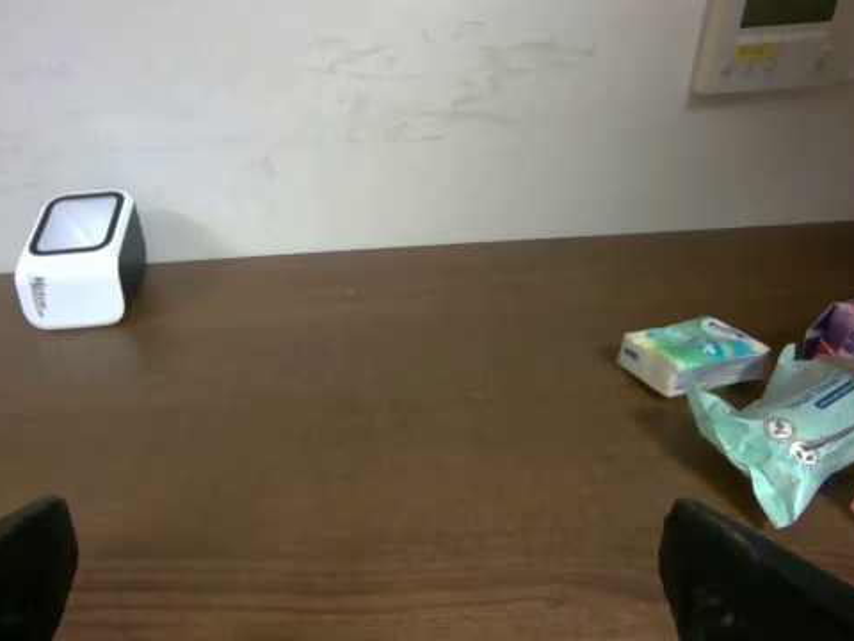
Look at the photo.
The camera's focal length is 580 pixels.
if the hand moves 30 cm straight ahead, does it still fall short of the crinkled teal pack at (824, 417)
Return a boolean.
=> False
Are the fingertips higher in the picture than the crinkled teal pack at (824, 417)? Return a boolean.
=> False.
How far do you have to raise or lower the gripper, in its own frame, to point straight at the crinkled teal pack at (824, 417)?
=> 9.8 cm down.
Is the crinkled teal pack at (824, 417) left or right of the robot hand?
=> Right.
